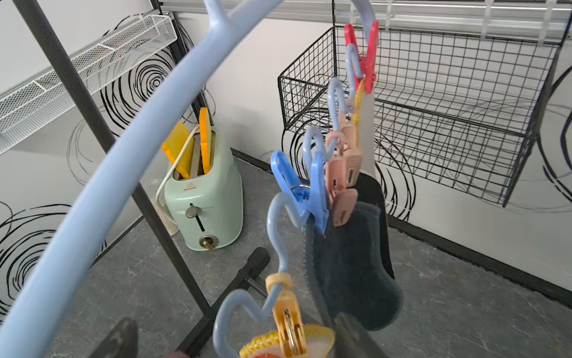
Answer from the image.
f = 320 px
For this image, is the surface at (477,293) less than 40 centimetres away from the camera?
nope
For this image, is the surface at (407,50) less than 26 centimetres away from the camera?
nope
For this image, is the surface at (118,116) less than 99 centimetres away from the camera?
yep
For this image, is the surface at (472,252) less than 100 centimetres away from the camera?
yep
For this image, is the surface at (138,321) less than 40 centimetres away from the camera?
nope
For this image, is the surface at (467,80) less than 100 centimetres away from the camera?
yep
